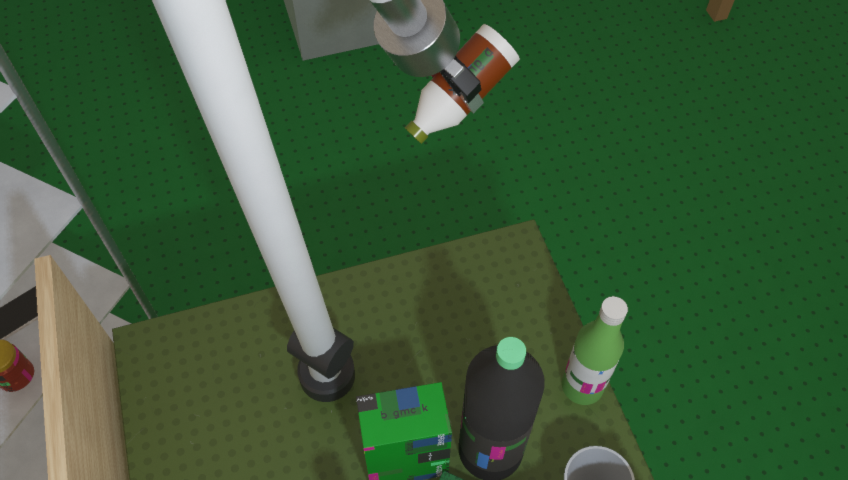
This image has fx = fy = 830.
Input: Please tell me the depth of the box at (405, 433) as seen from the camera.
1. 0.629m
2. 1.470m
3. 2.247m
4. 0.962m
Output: 4
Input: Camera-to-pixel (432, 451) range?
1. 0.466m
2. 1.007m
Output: 2
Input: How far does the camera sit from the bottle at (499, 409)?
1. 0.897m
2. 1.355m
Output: 1
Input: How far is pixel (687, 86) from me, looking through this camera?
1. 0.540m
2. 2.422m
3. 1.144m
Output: 2
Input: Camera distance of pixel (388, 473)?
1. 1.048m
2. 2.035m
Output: 1
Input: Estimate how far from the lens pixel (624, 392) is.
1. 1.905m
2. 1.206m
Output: 1
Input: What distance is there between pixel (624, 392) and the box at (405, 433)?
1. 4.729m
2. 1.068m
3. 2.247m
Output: 2
